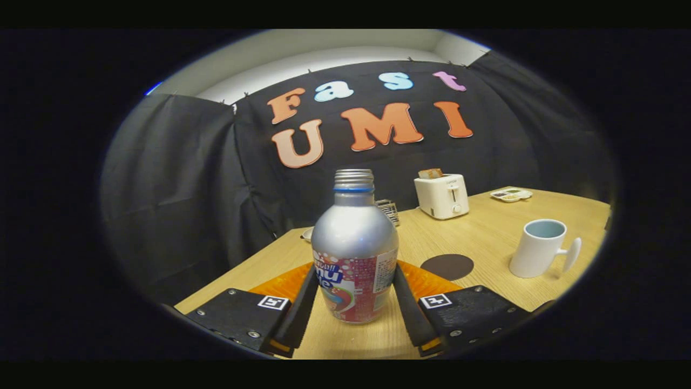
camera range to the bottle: 10.3cm
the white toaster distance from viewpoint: 45.7cm
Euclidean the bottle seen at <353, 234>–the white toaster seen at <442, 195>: 44.4cm
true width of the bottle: 5.7cm
